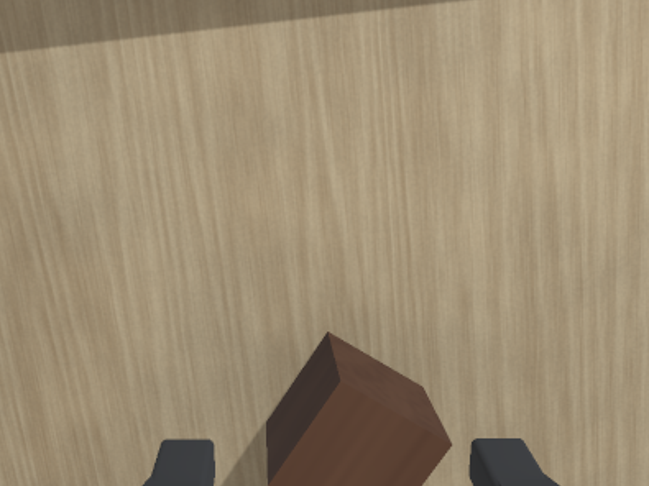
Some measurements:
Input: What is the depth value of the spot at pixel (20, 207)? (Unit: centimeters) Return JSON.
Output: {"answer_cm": 16.0}
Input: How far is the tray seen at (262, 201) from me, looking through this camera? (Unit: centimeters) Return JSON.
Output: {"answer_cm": 16.5}
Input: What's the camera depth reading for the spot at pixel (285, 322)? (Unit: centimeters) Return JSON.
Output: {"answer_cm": 17.2}
